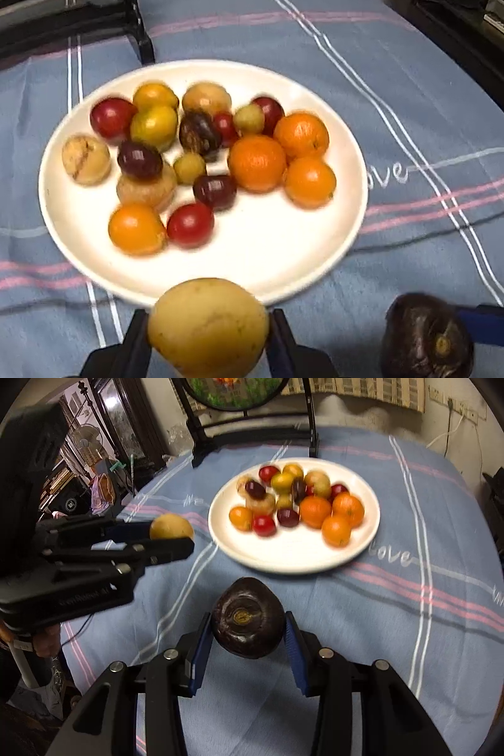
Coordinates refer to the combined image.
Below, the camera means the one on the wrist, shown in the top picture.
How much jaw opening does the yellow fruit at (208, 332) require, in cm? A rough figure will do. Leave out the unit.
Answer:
3
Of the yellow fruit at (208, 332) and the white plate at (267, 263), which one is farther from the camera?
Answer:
white plate
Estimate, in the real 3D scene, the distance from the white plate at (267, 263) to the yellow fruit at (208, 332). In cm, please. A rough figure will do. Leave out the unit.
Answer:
16
